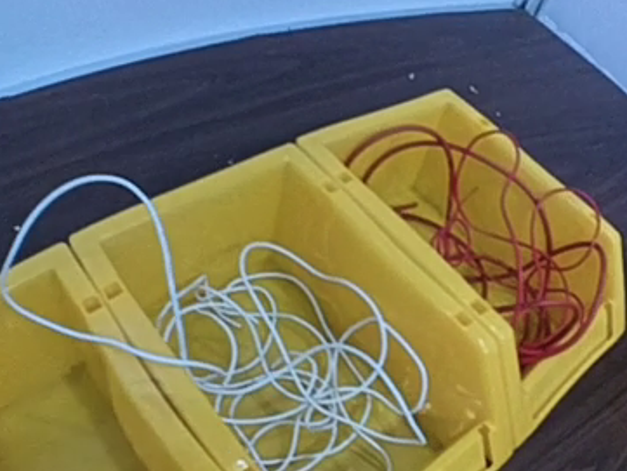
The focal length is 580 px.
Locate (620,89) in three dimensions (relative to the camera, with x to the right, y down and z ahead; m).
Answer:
(0.339, -0.174, 0.586)

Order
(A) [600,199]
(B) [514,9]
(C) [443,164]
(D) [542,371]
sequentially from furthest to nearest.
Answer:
(B) [514,9], (A) [600,199], (C) [443,164], (D) [542,371]

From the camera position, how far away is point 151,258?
26.0 centimetres

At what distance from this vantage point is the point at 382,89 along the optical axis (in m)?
0.479

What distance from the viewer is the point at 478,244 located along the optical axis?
0.357m

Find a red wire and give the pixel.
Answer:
[511, 244]

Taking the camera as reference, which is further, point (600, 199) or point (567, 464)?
point (600, 199)

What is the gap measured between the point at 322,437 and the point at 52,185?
0.229m

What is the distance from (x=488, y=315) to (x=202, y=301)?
0.147 m

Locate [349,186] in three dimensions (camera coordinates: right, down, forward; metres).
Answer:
(0.017, -0.023, 0.276)

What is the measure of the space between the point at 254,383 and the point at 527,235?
17.8 centimetres

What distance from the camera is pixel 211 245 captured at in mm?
287

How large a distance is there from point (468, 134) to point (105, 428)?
25.7cm

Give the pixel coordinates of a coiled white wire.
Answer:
(303, 374)

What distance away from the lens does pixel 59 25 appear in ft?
1.380

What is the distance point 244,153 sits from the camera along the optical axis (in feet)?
1.299

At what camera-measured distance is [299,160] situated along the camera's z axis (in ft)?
0.927

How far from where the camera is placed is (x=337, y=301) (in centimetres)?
29.7

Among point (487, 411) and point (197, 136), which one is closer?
point (487, 411)
